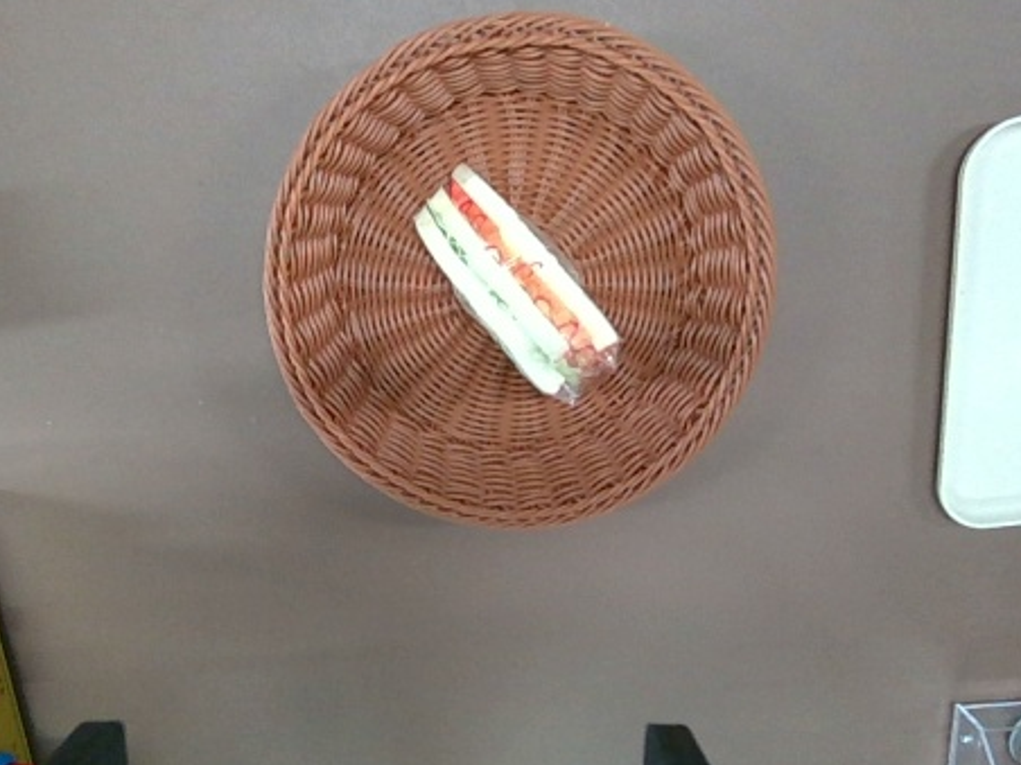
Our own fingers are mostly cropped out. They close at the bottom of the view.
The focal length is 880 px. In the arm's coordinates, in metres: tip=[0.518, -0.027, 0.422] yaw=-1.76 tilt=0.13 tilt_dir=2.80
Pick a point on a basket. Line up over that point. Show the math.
Basket: pixel (590, 129)
Going straight down, the gripper lands at: (447, 351)
Error right in the image ≈ 0.086 m
Error up in the image ≈ 0.132 m
Image right, in the arm's axes = (cos(yaw), sin(yaw)) = (cos(-1.76), sin(-1.76)) = (-0.188, -0.982)
Image up, in the arm's axes = (-sin(yaw), cos(yaw)) = (0.982, -0.188)
Move = error right * image right + error up * image up = 0.086 * (-0.188, -0.982) + 0.132 * (0.982, -0.188) = (0.113, -0.109) m
New position = tip + move = (0.518, -0.027) + (0.113, -0.109) = (0.631, -0.136) m
Distance to move = sqrt(0.113^2 + (-0.109)^2) = 0.157 m
Lined up before moving (within 0.02 m)? 0.157 >= 0.02, so no
